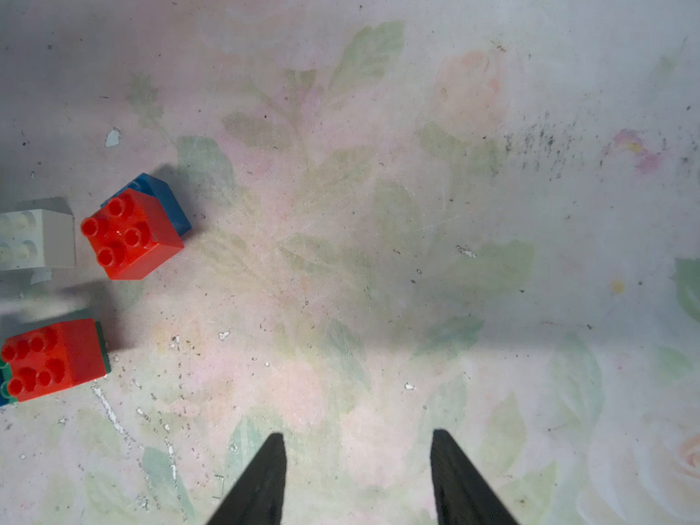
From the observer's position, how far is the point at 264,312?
0.600 ft

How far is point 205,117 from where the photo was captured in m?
0.192

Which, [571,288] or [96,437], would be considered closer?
[571,288]

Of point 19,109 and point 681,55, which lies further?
point 19,109

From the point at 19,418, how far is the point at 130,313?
10.2 cm

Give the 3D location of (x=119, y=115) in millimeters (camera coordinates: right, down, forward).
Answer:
(-150, -89, 198)

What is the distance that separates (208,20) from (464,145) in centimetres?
17.7

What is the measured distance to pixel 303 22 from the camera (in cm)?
18.9

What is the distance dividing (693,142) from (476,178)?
114mm

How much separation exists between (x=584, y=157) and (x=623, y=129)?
2.5 cm

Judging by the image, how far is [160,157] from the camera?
0.194 m

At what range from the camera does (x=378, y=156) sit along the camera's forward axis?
7.11 inches

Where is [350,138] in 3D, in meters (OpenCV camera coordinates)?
(0.000, -0.068, 0.183)

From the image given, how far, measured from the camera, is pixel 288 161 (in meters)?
0.186

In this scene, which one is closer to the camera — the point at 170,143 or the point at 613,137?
the point at 613,137

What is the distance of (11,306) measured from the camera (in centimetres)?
20.0

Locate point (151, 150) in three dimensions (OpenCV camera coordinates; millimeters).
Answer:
(-127, -67, 195)

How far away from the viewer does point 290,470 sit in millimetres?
177

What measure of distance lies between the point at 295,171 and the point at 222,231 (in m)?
0.057

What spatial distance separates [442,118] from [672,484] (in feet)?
0.727

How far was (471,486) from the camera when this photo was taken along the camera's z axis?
6.9 cm
